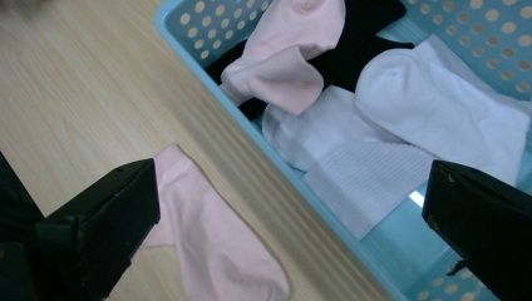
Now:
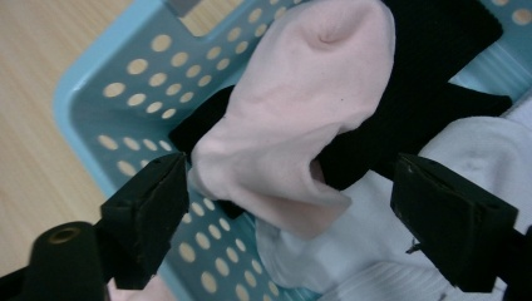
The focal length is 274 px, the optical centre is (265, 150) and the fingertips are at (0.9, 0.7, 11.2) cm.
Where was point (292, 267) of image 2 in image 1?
[289, 147]
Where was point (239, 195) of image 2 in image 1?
[256, 84]
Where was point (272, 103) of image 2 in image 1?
[273, 44]
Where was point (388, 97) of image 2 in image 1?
[342, 40]
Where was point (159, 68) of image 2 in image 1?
[209, 12]
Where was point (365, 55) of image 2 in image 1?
[328, 15]
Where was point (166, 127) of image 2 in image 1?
[202, 65]
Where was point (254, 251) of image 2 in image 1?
[263, 138]
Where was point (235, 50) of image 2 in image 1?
[249, 16]
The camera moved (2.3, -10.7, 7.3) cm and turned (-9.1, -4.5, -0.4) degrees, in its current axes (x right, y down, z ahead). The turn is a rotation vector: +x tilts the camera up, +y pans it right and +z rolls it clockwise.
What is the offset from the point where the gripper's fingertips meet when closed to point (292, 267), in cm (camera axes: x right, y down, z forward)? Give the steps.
In image 1: (289, 147)
Lens distortion: small
Without the rotation = (289, 147) rotated by (9.1, 4.5, 0.4) degrees = (312, 103)
Shift in y = 103 - 267 = -164 px
Pixels from centre = 103 - 150 = -47 px
Depth = (focal length * move down - pixels from centre * move ahead) / shift = (274 * (-10.7) - (-47) * 7.3) / (-164) = (-2931.8 - (-343.1)) / (-164) = -2588.7 / (-164) = 15.8 cm
Right of the camera = (x - centre x) * depth / focal length = (292 - 265) * 15.8 / 274 = 1.6 cm
Down from the camera = (y - centre y) * depth / focal length = (267 - 150) * 15.8 / 274 = 6.7 cm
From the fingertips = (right, down, depth) - fingertips = (1.6, 6.7, 15.8) - (0.9, 0.7, 11.2) = (0.7, 6.0, 4.6) cm
Would the fingertips close on that exact spot? no
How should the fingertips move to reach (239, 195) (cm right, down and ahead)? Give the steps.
In image 1: (256, 84)
Lens distortion: small
Without the rotation = (256, 84) rotated by (9.1, 4.5, 0.4) degrees = (278, 36)
Shift in y = 36 - 195 = -159 px
Pixels from centre = 36 - 150 = -114 px
Depth = (focal length * move down - pixels from centre * move ahead) / shift = (274 * (-10.7) - (-114) * 7.3) / (-159) = (-2931.8 - (-832.2)) / (-159) = -2099.6 / (-159) = 13.2 cm
Right of the camera = (x - centre x) * depth / focal length = (239 - 265) * 13.2 / 274 = -1.3 cm
Down from the camera = (y - centre y) * depth / focal length = (195 - 150) * 13.2 / 274 = 2.2 cm
From the fingertips = (right, down, depth) - fingertips = (-1.3, 2.2, 13.2) - (0.9, 0.7, 11.2) = (-2.2, 1.5, 2.0) cm
Would the fingertips close on that exact spot? no
